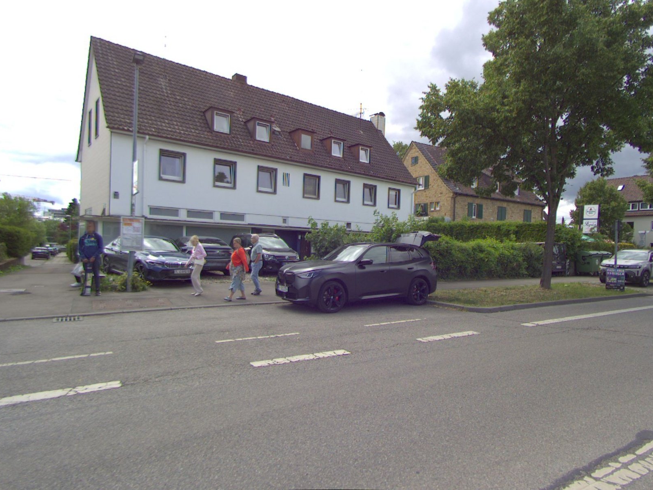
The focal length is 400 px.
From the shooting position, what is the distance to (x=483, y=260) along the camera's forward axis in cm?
1868

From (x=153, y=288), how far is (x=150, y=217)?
8177 mm

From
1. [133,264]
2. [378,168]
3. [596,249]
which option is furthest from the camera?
[378,168]

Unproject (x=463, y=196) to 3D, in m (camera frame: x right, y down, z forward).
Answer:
(13.36, -4.52, 38.81)

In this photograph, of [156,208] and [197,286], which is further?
[156,208]

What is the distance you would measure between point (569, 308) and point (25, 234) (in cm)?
3288

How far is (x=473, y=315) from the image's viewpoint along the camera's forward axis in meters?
9.03

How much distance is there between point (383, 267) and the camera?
1034 centimetres

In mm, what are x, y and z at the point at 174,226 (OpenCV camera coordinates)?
(-7326, -879, 19587)

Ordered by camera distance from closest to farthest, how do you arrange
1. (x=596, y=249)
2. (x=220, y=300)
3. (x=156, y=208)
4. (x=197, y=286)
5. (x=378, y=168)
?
(x=220, y=300), (x=197, y=286), (x=156, y=208), (x=596, y=249), (x=378, y=168)

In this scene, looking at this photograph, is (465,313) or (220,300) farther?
(220,300)

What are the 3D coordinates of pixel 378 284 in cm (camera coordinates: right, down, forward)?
(132, 97, 1022)

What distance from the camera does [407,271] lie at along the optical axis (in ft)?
35.3

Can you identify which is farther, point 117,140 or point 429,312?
point 117,140

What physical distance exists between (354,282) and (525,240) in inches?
585

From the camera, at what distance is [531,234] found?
25.2 meters

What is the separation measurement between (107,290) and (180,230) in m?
9.49

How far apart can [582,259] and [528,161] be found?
1292 cm

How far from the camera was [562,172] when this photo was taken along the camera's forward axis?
14766 mm

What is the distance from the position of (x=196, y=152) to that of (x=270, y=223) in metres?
5.16

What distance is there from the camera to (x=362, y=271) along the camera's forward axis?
10059mm

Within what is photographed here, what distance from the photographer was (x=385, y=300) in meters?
11.3

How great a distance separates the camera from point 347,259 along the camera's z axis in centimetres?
996
